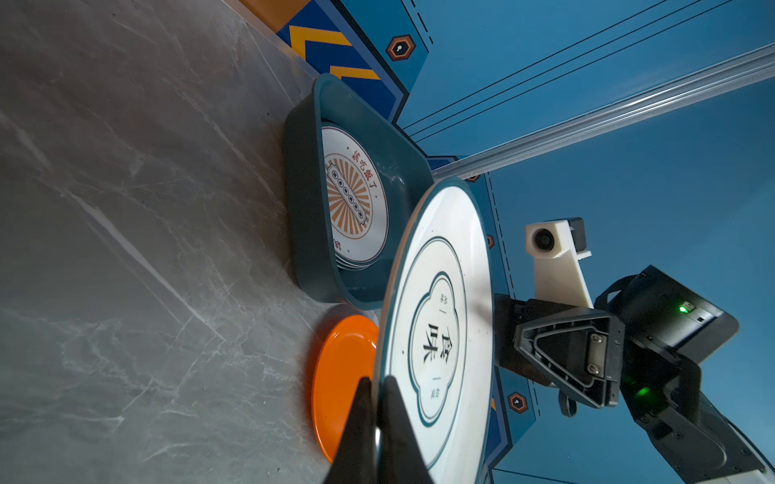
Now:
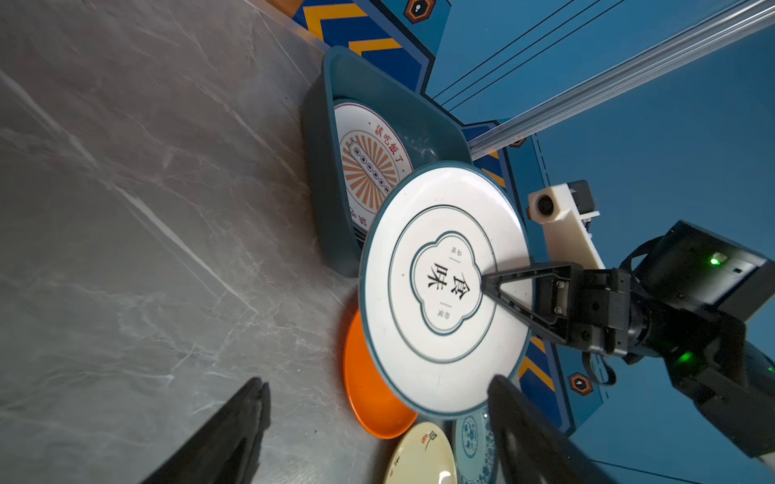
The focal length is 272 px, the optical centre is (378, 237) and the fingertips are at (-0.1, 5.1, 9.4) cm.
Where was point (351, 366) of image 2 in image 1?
[319, 395]
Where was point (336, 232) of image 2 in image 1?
[315, 254]
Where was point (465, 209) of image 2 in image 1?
[451, 244]
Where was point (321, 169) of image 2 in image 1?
[302, 188]
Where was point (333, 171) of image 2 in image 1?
[317, 190]
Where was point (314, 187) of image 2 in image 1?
[291, 207]
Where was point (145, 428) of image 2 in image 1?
[85, 482]
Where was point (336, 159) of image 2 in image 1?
[322, 179]
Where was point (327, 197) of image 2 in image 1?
[308, 219]
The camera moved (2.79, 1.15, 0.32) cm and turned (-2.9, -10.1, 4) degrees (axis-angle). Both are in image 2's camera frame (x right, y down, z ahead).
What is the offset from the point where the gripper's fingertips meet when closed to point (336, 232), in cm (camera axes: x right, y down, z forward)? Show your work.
Match in image 1: (315, 254)
Lens distortion: small
With the camera's turn undone = (315, 254) rotated by (2.9, 10.1, -4) degrees = (365, 243)
Shift in x = 365 - 336 = 29 px
Pixels from centre = 365 - 378 = -13 px
Depth = (focal length × move right - pixels from centre × move ahead) / shift = (272 × 2.79 - (-13) × 0.32) / 29 = (758.88 - (-4.16)) / 29 = 763.04 / 29 = 26.3 cm
Right of the camera = (x - centre x) × depth / focal length = (336 - 378) × 26.3 / 272 = -4.1 cm
Down from the camera = (y - centre y) × depth / focal length = (232 - 237) × 26.3 / 272 = -0.5 cm
Offset = (right, down, depth) - fingertips = (-4.1, -0.5, 26.3) - (-0.1, 5.1, 9.4) = (-4.0, -5.6, 16.9) cm
Is that point where the fingertips would close? no
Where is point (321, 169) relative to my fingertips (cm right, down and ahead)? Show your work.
Match in image 1: (302, 188)
Lens distortion: small
With the camera's turn undone = (302, 188) rotated by (2.9, 10.1, -4) degrees = (348, 179)
Shift in x = 348 - 321 = 27 px
Pixels from centre = 348 - 378 = -30 px
Depth = (focal length × move right - pixels from centre × move ahead) / shift = (272 × 2.79 - (-30) × 0.32) / 27 = (758.88 - (-9.6)) / 27 = 768.48 / 27 = 28.5 cm
Right of the camera ≈ -6.0 cm
Down from the camera ≈ -6.7 cm
Offset = (right, down, depth) - fingertips = (-6.0, -6.7, 28.5) - (-0.1, 5.1, 9.4) = (-5.9, -11.8, 19.1) cm
Is that point where the fingertips would close? no
